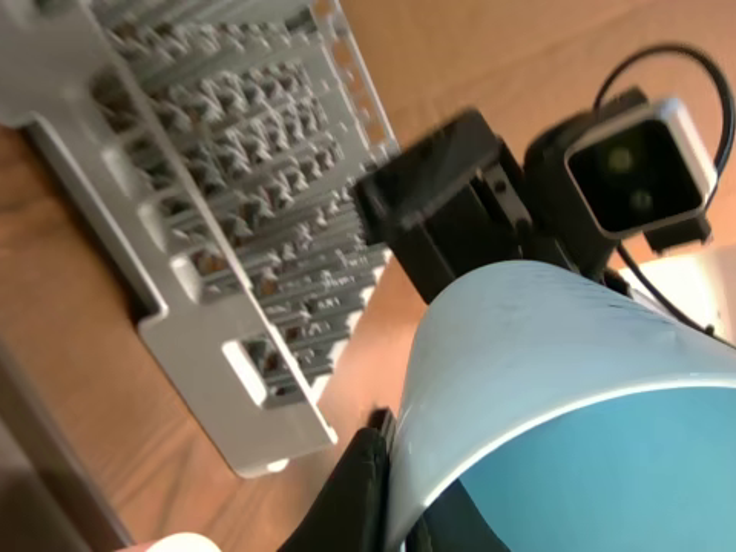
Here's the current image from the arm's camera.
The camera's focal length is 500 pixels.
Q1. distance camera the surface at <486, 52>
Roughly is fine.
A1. It's about 0.77m away.

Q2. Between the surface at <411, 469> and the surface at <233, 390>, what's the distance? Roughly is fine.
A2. Approximately 0.33m.

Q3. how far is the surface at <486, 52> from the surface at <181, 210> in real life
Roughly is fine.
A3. Best guess: 0.62m.

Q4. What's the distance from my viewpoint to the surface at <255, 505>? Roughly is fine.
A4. It's about 0.43m away.

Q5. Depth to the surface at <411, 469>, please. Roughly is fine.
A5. Estimated at 0.07m.

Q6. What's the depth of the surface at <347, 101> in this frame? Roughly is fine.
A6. I'd estimate 0.69m.

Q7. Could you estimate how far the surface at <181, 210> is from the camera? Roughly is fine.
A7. About 0.33m from the camera.

